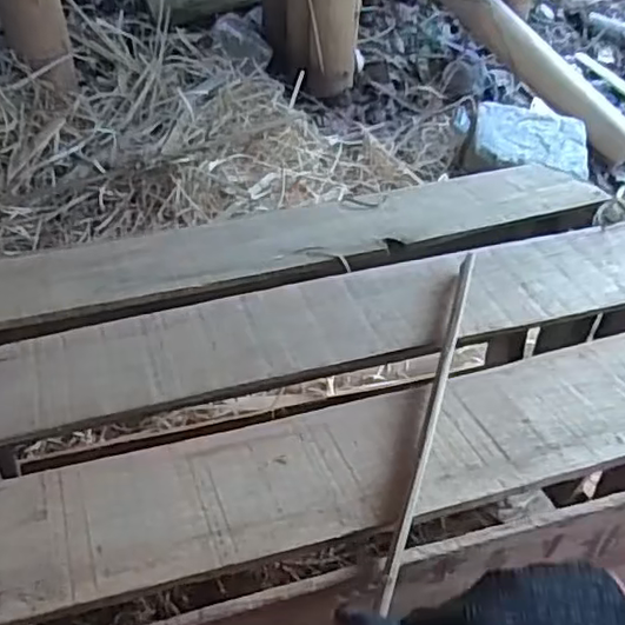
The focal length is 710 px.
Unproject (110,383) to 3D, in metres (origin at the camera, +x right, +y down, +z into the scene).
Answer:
(-0.130, 0.045, 0.440)

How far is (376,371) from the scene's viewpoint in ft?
2.884

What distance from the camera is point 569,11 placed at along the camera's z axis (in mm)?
1682

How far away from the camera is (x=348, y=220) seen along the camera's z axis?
60.4 cm

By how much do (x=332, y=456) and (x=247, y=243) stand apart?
22.8 cm

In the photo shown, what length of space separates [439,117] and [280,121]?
0.317 metres

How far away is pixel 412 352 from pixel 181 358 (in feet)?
0.503

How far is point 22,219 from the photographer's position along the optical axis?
94.0cm

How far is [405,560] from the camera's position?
1.167ft

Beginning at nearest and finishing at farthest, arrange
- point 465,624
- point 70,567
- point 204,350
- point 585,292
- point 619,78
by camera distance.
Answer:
point 465,624
point 70,567
point 204,350
point 585,292
point 619,78

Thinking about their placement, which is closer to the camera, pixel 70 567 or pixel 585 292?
pixel 70 567

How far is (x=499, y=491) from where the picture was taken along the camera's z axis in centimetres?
38.5

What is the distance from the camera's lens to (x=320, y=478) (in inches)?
15.24

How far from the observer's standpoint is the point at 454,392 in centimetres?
44.6

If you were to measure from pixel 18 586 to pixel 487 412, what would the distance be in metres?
0.279

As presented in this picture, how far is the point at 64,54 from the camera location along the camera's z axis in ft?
3.789

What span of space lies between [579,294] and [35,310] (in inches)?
15.44

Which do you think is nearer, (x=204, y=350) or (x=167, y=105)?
(x=204, y=350)

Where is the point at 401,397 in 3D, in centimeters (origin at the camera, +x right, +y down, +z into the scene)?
(5.5, 5.3, 44.5)

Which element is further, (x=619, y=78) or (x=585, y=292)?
(x=619, y=78)

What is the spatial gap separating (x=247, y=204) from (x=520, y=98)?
0.721 metres

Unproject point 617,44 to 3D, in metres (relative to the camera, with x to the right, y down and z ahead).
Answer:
(0.650, -0.574, 1.616)

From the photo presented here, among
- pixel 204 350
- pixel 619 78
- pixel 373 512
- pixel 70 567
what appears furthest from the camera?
pixel 619 78
